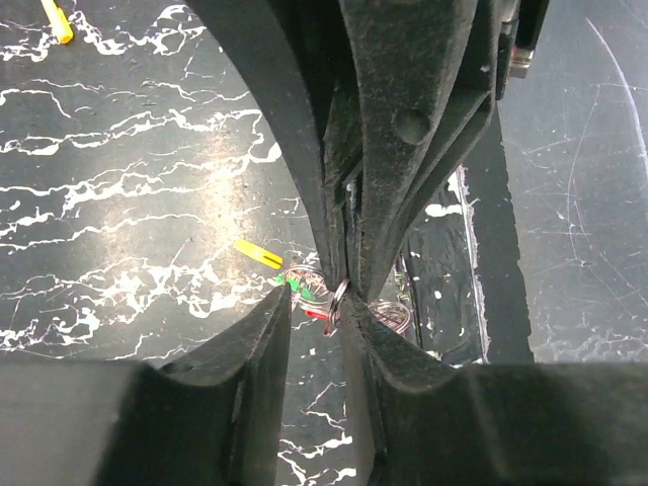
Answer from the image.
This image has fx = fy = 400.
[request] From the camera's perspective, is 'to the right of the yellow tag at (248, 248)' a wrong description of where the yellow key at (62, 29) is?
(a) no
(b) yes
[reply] (b) yes
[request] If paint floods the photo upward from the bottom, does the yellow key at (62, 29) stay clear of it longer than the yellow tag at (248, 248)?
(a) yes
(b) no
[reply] (a) yes
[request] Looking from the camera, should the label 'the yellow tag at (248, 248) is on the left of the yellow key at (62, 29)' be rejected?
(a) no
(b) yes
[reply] (b) yes
